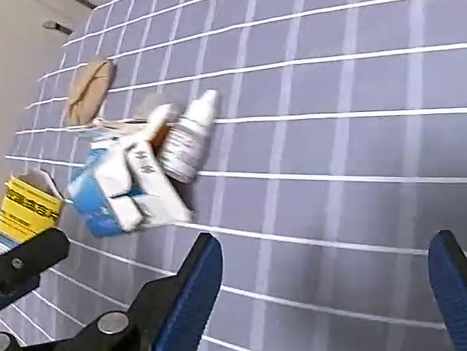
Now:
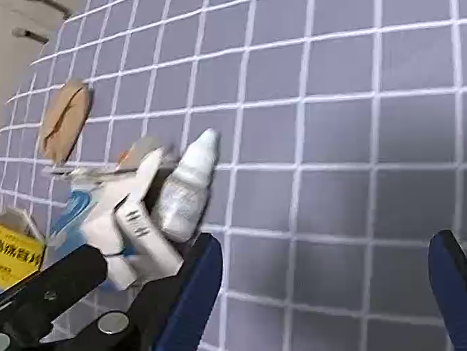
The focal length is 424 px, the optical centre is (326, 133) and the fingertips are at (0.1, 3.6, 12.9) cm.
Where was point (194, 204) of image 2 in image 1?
[195, 150]
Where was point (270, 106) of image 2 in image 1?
[264, 70]
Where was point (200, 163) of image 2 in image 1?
[202, 116]
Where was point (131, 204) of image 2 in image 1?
[139, 145]
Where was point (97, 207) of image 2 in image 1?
[112, 152]
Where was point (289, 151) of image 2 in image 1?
[275, 108]
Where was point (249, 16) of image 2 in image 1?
out of view
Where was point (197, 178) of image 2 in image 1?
[199, 129]
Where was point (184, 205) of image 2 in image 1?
[186, 149]
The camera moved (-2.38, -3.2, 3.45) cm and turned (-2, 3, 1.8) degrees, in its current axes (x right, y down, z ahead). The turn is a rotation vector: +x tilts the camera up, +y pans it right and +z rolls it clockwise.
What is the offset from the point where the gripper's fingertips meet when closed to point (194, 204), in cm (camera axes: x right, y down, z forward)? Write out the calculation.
Match in image 1: (195, 150)
Lens distortion: small
Corrected for the turn = (195, 150) rotated by (2, -3, -1.8) degrees = (171, 140)
Parallax in y = 140 - 204 = -64 px
Pixels from centre = 140 - 133 = 7 px
Depth = (focal length * move down - pixels from centre * move ahead) / parallax = (424 * (-3.2) - 7 * 3.45) / (-64) = (-1356.8 - 24.15) / (-64) = -1380.95 / (-64) = 21.6 cm
Right of the camera ~ -7.0 cm
Down from the camera ~ 3.8 cm
Offset = (right, down, depth) - fingertips = (-7.0, 3.8, 21.6) - (0.1, 3.6, 12.9) = (-7.1, 0.2, 8.7) cm
Between the fingers? no
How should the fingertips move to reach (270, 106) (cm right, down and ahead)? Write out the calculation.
Match in image 1: (264, 70)
Lens distortion: small
Corrected for the turn = (264, 70) rotated by (2, -3, -1.8) degrees = (238, 56)
Parallax in y = 56 - 106 = -50 px
Pixels from centre = 56 - 133 = -77 px
Depth = (focal length * move down - pixels from centre * move ahead) / parallax = (424 * (-3.2) - (-77) * 3.45) / (-50) = (-1356.8 - (-265.65)) / (-50) = -1091.15 / (-50) = 21.8 cm
Right of the camera = (x - centre x) * depth / focal length = (270 - 326) * 21.8 / 424 = -2.9 cm
Down from the camera = (y - centre y) * depth / focal length = (106 - 133) * 21.8 / 424 = -1.4 cm
Offset = (right, down, depth) - fingertips = (-2.9, -1.4, 21.8) - (0.1, 3.6, 12.9) = (-3.0, -5.0, 8.9) cm
Between the fingers? no
